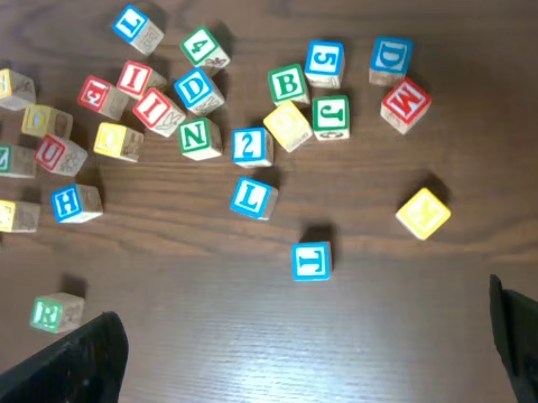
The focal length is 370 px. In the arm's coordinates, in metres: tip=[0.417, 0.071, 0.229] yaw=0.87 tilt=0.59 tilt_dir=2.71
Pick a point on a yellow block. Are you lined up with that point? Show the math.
Yellow block: pixel (0, 222)
Spot straight below the gripper: (345, 275)
Offset right in the picture ~ -0.342 m
Offset up in the picture ~ 0.048 m
Picture right, in the arm's axes = (cos(yaw), sin(yaw)) = (cos(0.87), sin(0.87)) = (0.645, 0.764)
Picture up, in the arm's axes = (-sin(yaw), cos(yaw)) = (-0.764, 0.645)
Move = offset right * picture right + offset up * picture up = -0.342 * (0.645, 0.764) + 0.048 * (-0.764, 0.645) = (-0.257, -0.230) m
New position = tip + move = (0.417, 0.071) + (-0.257, -0.230) = (0.160, -0.159) m
Length of the move = sqrt((-0.257)**2 + (-0.230)**2) = 0.345 m
Lined up (within 0.02 m)? 0.345 >= 0.02, so no
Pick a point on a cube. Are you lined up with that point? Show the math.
Cube: pixel (77, 205)
Spot straight below the gripper: (345, 275)
Offset right in the picture ~ -0.252 m
Offset up in the picture ~ 0.063 m
Picture right, in the arm's axes = (cos(yaw), sin(yaw)) = (cos(0.87), sin(0.87)) = (0.645, 0.764)
Picture up, in the arm's axes = (-sin(yaw), cos(yaw)) = (-0.764, 0.645)
Move = offset right * picture right + offset up * picture up = -0.252 * (0.645, 0.764) + 0.063 * (-0.764, 0.645) = (-0.211, -0.152) m
New position = tip + move = (0.417, 0.071) + (-0.211, -0.152) = (0.206, -0.081) m
Length of the move = sqrt((-0.211)**2 + (-0.152)**2) = 0.260 m
Lined up (within 0.02 m)? 0.260 >= 0.02, so no
